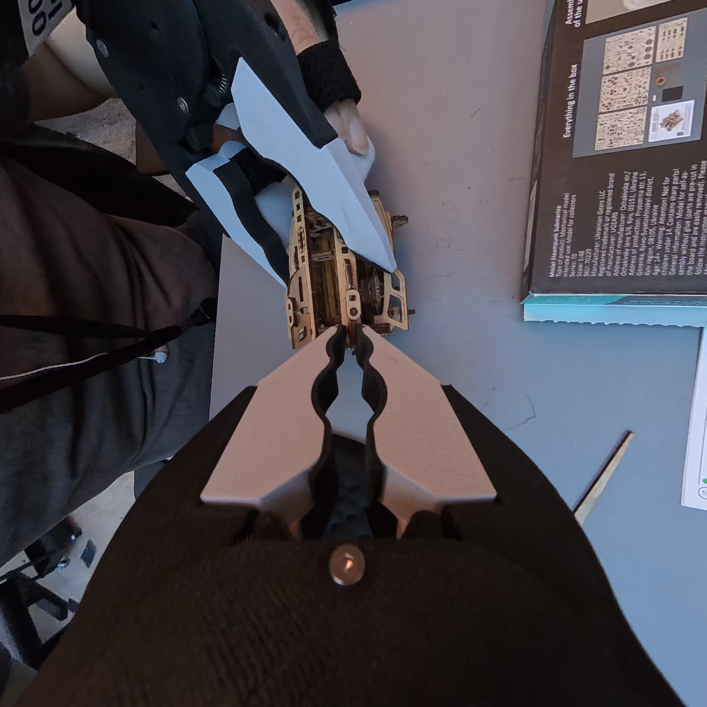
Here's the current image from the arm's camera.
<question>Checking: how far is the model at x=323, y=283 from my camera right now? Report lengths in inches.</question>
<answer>6.5 in.</answer>
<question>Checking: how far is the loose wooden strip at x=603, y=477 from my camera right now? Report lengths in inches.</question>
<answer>7.0 in.</answer>
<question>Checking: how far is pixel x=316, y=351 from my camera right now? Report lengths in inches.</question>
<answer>4.4 in.</answer>
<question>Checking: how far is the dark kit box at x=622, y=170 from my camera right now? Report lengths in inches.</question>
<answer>5.5 in.</answer>
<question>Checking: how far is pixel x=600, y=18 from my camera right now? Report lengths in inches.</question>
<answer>5.6 in.</answer>
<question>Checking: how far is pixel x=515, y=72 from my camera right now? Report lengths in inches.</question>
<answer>7.4 in.</answer>
